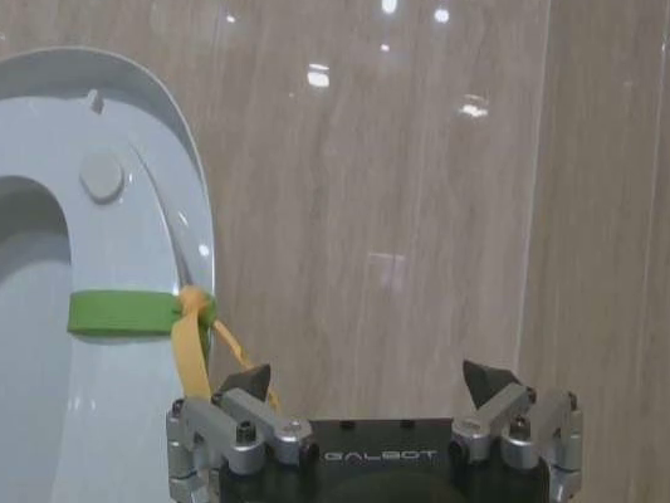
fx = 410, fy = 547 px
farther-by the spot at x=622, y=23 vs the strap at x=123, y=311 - 10 centimeters.
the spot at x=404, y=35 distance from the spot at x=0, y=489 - 59 centimeters.
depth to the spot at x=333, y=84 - 60 centimeters.
